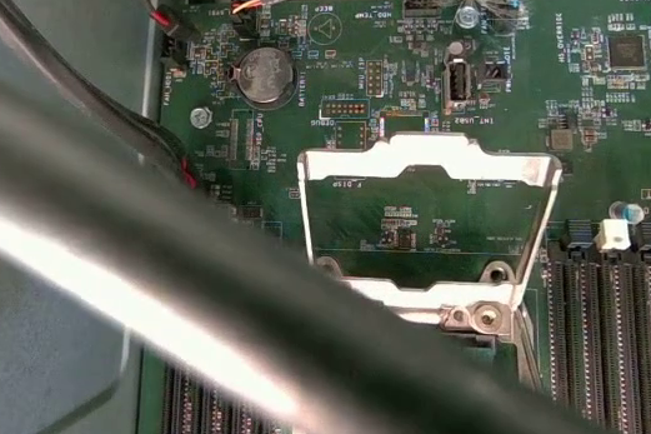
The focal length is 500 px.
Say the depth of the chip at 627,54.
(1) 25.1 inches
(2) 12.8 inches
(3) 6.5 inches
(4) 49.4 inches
(3) 6.5 inches

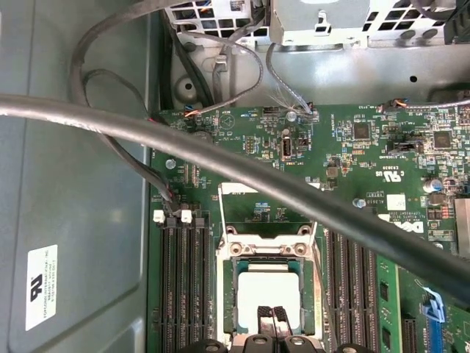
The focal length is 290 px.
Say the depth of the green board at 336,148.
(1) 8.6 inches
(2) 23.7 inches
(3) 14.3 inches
(1) 8.6 inches

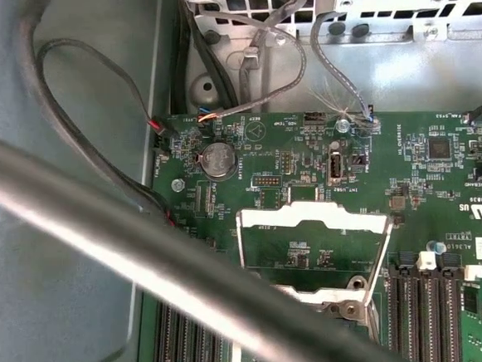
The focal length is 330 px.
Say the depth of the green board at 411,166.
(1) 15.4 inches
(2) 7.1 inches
(2) 7.1 inches

